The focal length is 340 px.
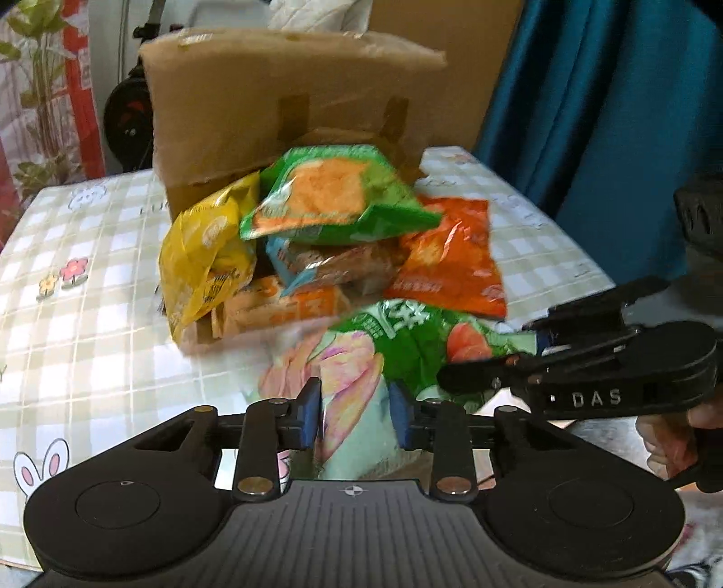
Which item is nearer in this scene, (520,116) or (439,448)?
(439,448)

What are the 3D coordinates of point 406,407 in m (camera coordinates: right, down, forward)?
(0.017, 0.033, 0.106)

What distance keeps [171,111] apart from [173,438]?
23.7 centimetres

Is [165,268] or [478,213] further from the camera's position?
[478,213]

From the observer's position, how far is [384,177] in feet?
0.645

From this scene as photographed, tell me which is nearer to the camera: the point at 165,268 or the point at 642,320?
the point at 642,320

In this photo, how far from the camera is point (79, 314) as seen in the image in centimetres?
25.2

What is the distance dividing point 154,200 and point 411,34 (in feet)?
1.934

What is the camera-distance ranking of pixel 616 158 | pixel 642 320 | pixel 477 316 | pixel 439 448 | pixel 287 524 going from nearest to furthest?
pixel 287 524, pixel 439 448, pixel 642 320, pixel 477 316, pixel 616 158

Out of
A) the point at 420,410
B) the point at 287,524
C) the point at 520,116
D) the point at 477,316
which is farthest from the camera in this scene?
the point at 520,116

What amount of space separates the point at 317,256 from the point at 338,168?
0.202 ft

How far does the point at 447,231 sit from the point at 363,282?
9.6 centimetres

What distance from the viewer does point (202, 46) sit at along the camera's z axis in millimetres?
168

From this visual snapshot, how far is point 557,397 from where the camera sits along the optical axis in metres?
0.122

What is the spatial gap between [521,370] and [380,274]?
0.519ft

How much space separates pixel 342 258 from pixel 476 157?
0.661 m

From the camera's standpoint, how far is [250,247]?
0.227m

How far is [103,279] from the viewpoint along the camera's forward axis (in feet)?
0.934

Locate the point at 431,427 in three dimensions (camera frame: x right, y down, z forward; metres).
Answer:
(0.023, 0.036, 0.094)

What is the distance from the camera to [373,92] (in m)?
0.259

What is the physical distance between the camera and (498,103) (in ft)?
1.935

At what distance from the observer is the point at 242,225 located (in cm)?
17.2

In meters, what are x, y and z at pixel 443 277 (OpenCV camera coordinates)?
(0.079, -0.025, 0.289)
